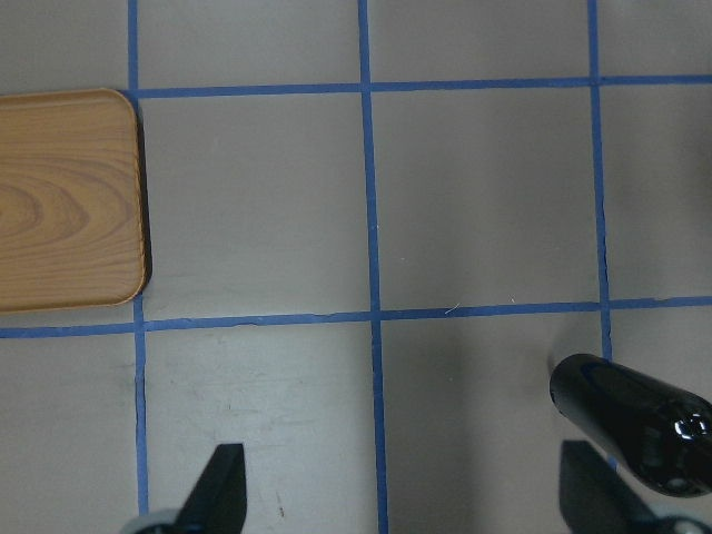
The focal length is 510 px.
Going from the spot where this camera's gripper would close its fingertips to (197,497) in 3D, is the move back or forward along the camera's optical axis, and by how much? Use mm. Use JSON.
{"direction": "back", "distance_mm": 44}

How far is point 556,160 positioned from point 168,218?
0.412 metres

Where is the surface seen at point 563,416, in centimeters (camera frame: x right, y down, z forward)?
(21.2, 15.8, 53.8)

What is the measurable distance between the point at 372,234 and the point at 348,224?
2.7 cm

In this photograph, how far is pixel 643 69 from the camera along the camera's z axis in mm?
552

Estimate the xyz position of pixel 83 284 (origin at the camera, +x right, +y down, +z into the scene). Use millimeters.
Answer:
(-282, 19, 523)

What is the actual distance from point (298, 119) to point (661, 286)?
1.386 ft

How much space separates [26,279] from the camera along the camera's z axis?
52.1 cm

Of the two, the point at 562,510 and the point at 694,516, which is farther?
the point at 694,516

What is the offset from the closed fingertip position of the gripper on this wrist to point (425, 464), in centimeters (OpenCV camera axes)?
(5.5, 14.7, 37.1)

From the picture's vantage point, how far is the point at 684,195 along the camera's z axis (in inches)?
21.63

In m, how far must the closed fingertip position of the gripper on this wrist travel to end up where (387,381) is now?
0.378

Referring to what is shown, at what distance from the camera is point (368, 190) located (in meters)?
0.539

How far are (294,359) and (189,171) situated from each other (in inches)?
8.77

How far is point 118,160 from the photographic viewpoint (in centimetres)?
52.8

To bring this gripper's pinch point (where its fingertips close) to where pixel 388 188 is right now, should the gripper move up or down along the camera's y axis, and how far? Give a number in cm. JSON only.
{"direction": "up", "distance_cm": 14.0}

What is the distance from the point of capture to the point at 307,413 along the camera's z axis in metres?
0.529

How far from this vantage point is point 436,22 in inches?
21.53

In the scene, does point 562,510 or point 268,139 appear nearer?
point 562,510

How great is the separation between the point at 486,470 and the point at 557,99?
0.398 m

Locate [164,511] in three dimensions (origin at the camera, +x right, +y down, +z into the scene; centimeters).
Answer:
(-20.0, 24.9, 52.2)

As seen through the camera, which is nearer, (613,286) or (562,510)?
(562,510)

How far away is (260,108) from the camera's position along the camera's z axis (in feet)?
1.765

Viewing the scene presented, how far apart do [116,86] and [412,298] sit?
379 mm

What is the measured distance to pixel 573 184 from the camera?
0.546 meters
